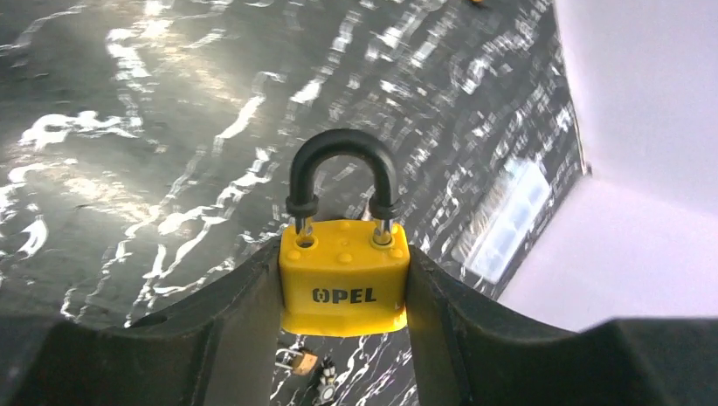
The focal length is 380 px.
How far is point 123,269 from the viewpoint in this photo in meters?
0.295

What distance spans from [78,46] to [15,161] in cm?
8.2

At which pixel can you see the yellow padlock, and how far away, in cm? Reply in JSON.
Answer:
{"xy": [344, 288], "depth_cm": 12.4}

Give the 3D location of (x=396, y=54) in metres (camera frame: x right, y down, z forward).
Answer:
(0.039, -0.154, 0.392)

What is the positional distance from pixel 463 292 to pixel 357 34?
0.316m

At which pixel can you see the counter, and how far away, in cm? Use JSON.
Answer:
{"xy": [118, 123], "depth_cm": 25.4}

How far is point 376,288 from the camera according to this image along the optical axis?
0.414 feet

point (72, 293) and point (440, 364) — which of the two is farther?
point (72, 293)

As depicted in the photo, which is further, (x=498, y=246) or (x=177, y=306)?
(x=498, y=246)

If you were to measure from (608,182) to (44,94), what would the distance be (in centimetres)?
105.6

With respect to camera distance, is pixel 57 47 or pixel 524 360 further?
pixel 57 47

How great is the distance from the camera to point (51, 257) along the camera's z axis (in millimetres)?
259

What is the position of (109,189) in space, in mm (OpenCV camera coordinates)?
(-181, -10, 267)

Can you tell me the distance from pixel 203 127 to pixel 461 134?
35.2 centimetres

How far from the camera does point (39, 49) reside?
0.702 feet

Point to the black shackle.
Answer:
(342, 159)

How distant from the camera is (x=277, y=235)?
0.383m

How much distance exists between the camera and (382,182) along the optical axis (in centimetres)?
11.3

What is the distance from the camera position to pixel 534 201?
67.7 centimetres

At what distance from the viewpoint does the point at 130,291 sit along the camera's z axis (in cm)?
30.5
